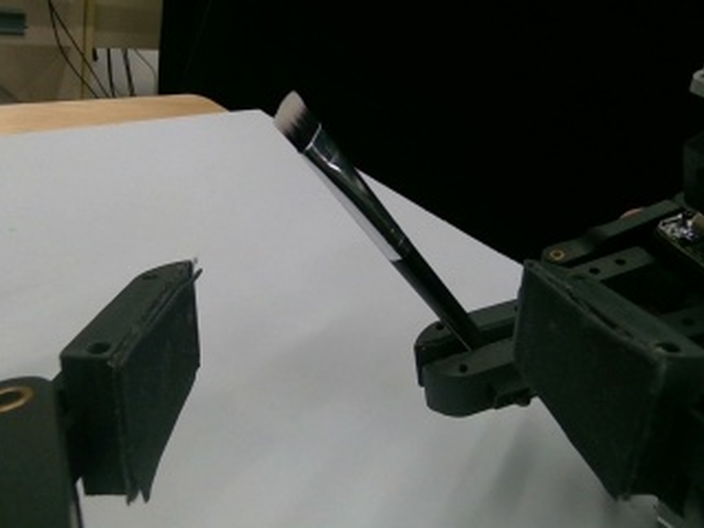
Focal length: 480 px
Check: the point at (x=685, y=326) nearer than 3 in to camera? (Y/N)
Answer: N.
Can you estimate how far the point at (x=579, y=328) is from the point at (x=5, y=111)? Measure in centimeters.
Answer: 51.5 cm.
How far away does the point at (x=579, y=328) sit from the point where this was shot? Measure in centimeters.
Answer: 8.2 cm.
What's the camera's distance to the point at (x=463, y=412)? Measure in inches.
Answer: 6.2 in.
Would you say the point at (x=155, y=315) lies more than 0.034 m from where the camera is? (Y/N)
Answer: Y.
